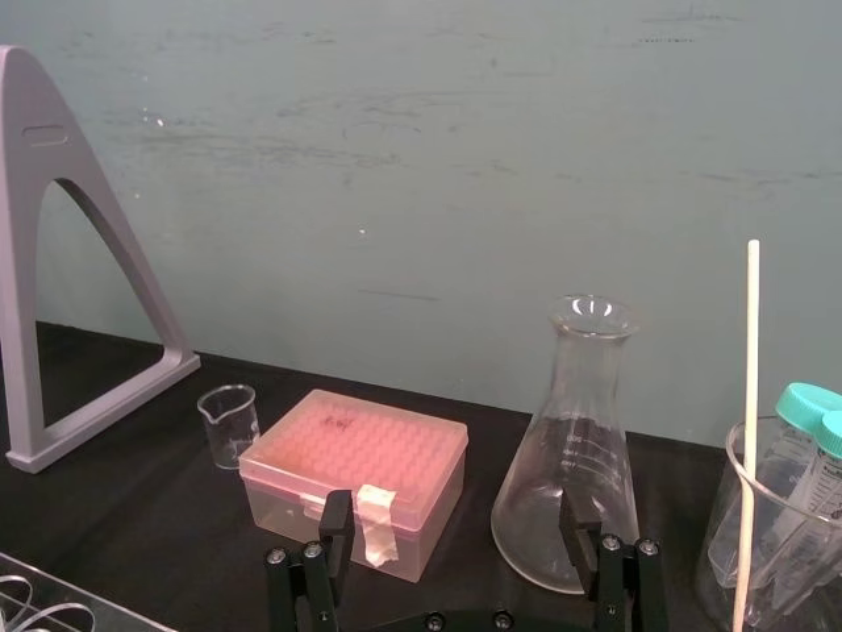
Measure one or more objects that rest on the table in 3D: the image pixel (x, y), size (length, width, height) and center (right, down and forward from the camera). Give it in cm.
- pink pipette tip box: [404, 470]; [11.4, 8.1, 5.6]; [-3.7, 10.2, 31.4] cm

